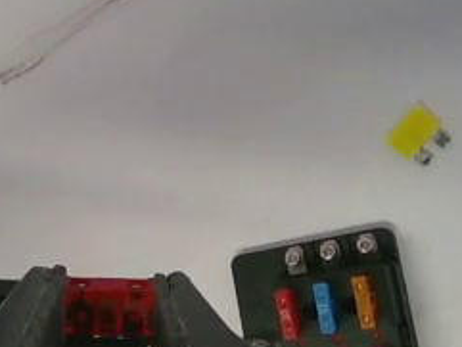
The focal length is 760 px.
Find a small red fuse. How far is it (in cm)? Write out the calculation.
Position in the image: (112, 307)
Edges: (109, 338), (110, 279)
Span in the image = √((110 - 109)² + (338 - 279)²) = 59 px
Actual span ≈ 1.2 cm
Distance = focal length · actual span / span in the image = 760 · 1.2 / 59 = 15.5 cm
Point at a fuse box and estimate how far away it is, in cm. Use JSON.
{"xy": [328, 317], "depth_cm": 28.4}
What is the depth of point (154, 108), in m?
0.363
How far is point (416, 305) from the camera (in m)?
0.295
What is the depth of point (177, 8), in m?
0.360
